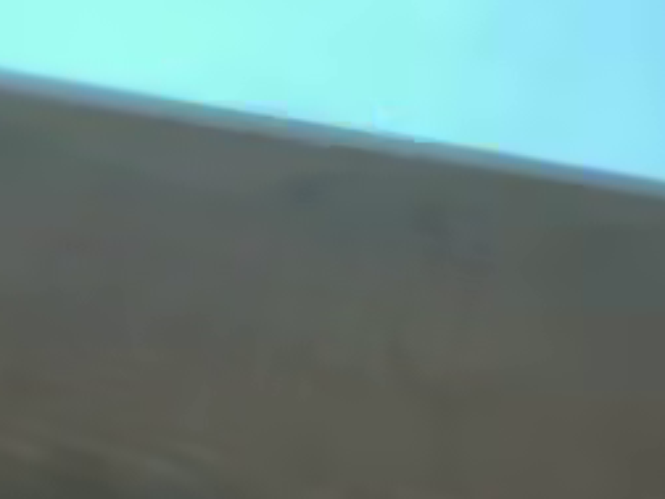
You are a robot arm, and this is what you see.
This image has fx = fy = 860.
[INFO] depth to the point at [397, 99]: 61.5 cm
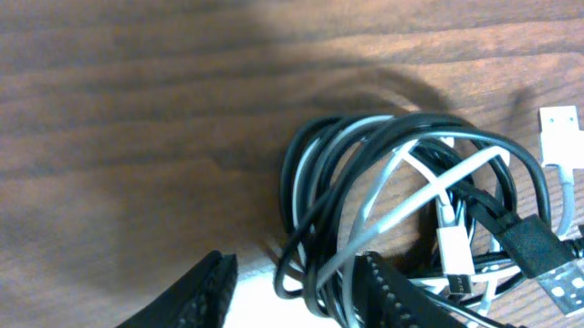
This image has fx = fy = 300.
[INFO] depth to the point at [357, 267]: 10.0 cm
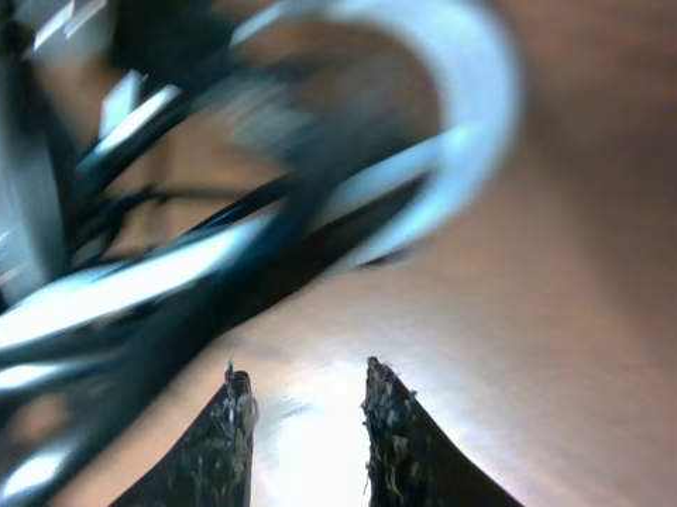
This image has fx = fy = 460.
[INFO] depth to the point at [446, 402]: 22.0 cm
